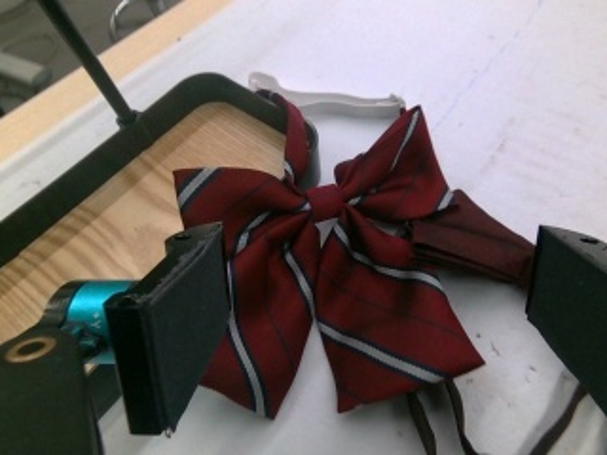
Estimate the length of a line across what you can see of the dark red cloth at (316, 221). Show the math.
Physical span ≈ 14.1 cm
Edges: (298, 113), (349, 408)
Span in the image = √((349 − 298)² + (408 − 113)²) = 299 px
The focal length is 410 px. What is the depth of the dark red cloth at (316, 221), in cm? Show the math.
Depth = focal length × physical span / span in the image = 410 × 14.1 / 299 = 19.3 cm
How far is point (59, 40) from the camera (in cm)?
140.7
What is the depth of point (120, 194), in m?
0.227
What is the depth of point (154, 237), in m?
0.211
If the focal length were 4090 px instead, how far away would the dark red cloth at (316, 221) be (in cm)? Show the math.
Depth = focal length × physical span / span in the image = 4090 × 14.1 / 299 = 192.9 cm
